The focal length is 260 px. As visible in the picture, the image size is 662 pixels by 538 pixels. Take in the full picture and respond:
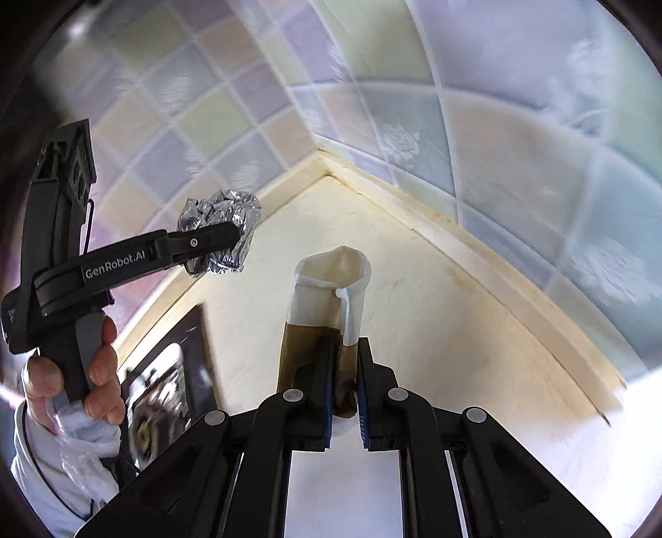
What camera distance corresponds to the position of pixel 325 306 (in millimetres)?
96

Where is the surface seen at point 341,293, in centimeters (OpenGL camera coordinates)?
(0.0, -0.3, -9.2)

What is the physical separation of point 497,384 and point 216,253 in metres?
0.183

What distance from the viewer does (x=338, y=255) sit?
9.5 centimetres

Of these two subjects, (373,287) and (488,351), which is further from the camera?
(373,287)

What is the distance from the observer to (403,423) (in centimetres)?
6.3

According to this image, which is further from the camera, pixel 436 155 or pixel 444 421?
pixel 436 155

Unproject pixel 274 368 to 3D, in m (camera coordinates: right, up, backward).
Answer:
(-0.056, -0.069, -0.201)

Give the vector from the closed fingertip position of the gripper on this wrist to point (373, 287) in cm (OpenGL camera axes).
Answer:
(2.5, 3.5, -7.1)

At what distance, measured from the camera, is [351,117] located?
20.0 centimetres

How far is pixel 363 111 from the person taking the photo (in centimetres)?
17.6

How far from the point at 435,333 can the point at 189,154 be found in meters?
0.358

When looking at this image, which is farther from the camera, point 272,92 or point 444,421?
point 272,92

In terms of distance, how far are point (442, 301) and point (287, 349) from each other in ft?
0.397

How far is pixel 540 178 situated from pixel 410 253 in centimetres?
12.4

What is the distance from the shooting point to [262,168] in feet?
1.089

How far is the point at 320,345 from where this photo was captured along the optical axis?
0.095 m

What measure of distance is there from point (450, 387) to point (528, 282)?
90 millimetres

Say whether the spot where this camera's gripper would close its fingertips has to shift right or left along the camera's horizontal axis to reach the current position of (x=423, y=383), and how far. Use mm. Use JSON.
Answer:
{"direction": "right", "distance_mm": 52}

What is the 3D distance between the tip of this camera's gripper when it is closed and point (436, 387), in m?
0.068

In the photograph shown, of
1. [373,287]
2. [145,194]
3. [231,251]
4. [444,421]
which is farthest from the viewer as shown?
[145,194]

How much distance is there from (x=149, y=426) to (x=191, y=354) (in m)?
0.124

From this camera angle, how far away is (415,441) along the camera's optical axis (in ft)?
0.170

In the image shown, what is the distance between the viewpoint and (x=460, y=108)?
0.100 metres

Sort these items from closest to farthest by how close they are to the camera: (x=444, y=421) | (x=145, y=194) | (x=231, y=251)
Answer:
1. (x=444, y=421)
2. (x=231, y=251)
3. (x=145, y=194)

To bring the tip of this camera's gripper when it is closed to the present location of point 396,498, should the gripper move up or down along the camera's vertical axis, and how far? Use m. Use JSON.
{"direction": "down", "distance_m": 0.098}

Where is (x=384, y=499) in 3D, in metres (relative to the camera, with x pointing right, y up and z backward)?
(0.028, -0.137, -0.118)
